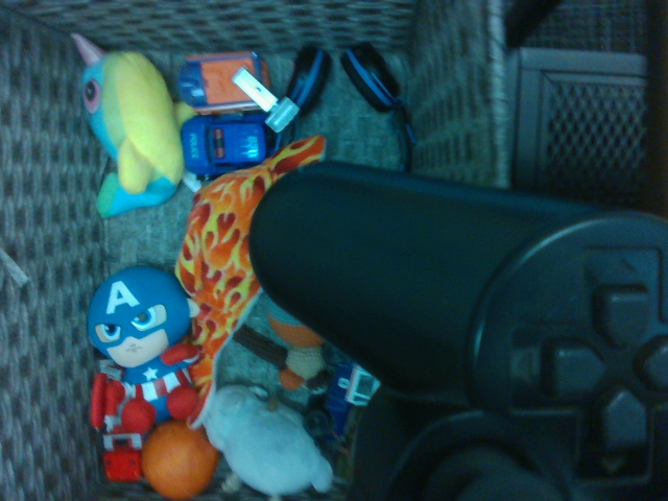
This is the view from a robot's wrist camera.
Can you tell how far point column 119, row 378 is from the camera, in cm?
Maybe 62.2 cm.
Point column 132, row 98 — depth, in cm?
About 53.9 cm.
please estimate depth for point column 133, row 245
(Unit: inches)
The depth is 24.8 in.
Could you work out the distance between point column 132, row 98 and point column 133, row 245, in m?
Estimated: 0.157 m.
